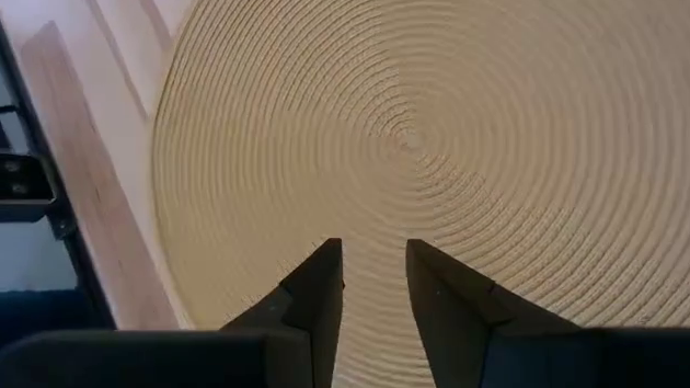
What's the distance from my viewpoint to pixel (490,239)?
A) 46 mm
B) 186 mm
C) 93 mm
B)

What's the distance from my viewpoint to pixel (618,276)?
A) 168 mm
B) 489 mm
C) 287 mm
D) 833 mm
A)

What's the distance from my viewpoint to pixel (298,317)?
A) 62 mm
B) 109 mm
A)

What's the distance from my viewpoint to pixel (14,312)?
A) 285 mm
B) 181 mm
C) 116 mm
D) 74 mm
A)

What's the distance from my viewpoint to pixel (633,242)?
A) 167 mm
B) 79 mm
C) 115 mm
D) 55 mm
A)

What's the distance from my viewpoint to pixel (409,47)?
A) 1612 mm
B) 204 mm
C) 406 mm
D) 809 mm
B)

